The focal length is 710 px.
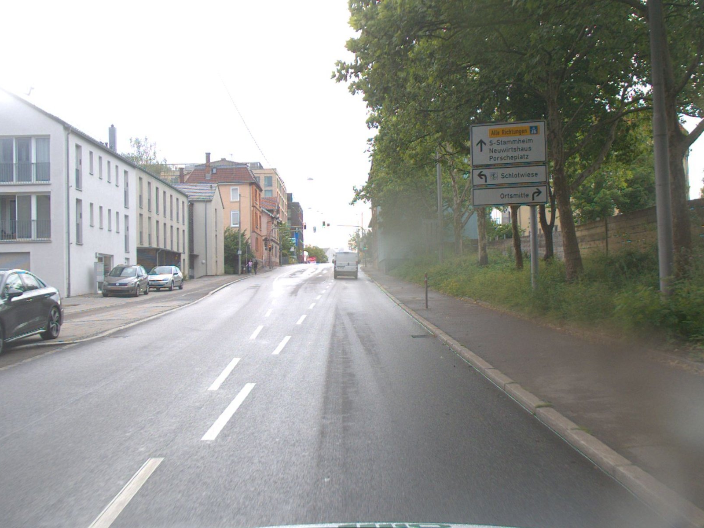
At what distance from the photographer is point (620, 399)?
24.3 feet

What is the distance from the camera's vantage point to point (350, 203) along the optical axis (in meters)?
63.5

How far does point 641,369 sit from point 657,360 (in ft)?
2.85

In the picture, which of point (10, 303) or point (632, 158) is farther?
point (632, 158)

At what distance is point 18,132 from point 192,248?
39958 mm

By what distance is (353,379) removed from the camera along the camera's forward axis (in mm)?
9537

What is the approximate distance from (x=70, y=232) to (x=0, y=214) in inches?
138

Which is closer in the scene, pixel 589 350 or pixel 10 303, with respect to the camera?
pixel 589 350

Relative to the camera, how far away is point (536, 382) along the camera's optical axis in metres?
8.61

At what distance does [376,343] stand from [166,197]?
53.3 meters

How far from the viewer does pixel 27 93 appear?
40291 millimetres

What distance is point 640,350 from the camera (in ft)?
35.0

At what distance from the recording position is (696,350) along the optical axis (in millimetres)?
9699

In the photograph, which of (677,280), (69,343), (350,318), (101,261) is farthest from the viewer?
(101,261)

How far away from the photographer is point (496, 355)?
36.0ft

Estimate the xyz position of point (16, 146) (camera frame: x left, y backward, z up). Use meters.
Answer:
(16.76, -35.55, 5.57)

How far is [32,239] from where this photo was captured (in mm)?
35408

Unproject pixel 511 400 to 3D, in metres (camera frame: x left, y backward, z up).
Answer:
(-1.80, -8.00, -1.47)

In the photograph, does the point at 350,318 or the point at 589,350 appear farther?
the point at 350,318

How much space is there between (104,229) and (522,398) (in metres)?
36.9

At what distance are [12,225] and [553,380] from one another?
113 feet

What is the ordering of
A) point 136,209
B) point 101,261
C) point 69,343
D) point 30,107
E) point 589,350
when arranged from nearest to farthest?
point 589,350, point 69,343, point 30,107, point 101,261, point 136,209

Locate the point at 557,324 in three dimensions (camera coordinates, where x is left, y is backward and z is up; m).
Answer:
(-4.29, -14.82, -1.21)
